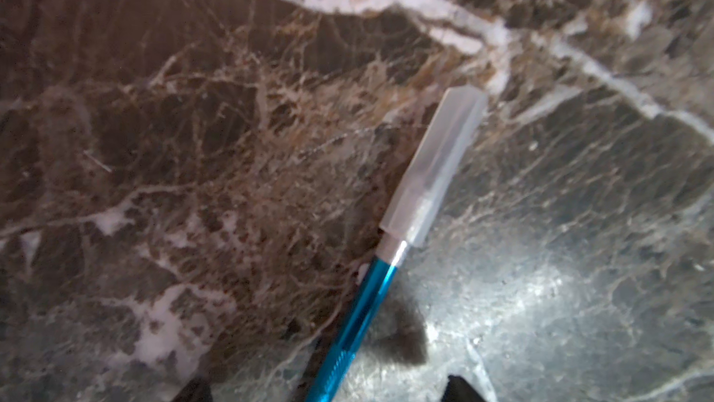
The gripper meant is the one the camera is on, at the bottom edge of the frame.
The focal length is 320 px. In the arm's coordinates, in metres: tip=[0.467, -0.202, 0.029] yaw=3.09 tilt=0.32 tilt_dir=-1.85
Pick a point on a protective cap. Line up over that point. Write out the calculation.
Protective cap: pixel (415, 203)
Going straight down, the gripper lands at: (324, 386)
Error right in the picture ≈ 0.024 m
Error up in the picture ≈ 0.052 m
Picture right, in the arm's axes = (cos(yaw), sin(yaw)) = (cos(3.09), sin(3.09)) = (-0.999, 0.052)
Picture up, in the arm's axes = (-sin(yaw), cos(yaw)) = (-0.052, -0.999)
Move = error right * picture right + error up * picture up = 0.024 * (-0.999, 0.052) + 0.052 * (-0.052, -0.999) = (-0.027, -0.051) m
Target = tip + move = (0.467, -0.202) + (-0.027, -0.051) = (0.440, -0.253) m
Length of the move = sqrt((-0.027)^2 + (-0.051)^2) = 0.058 m
Lined up already (within 0.02 m)? 0.058 >= 0.02, so no
